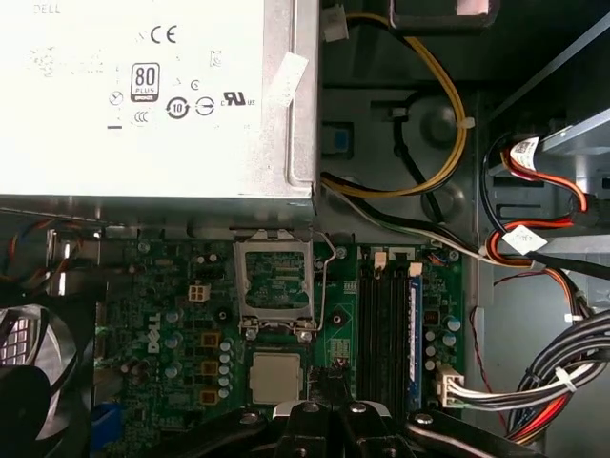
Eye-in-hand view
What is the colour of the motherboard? The motherboard is green.
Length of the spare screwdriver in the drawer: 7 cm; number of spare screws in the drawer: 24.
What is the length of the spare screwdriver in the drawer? The spare screwdriver in the drawer is 7 cm long.
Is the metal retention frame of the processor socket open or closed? The metal retention frame is open.
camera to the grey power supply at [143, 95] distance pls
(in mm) Approx. 112mm.
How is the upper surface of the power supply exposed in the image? The upper surface of the power supply is overexposed and appears washed out.
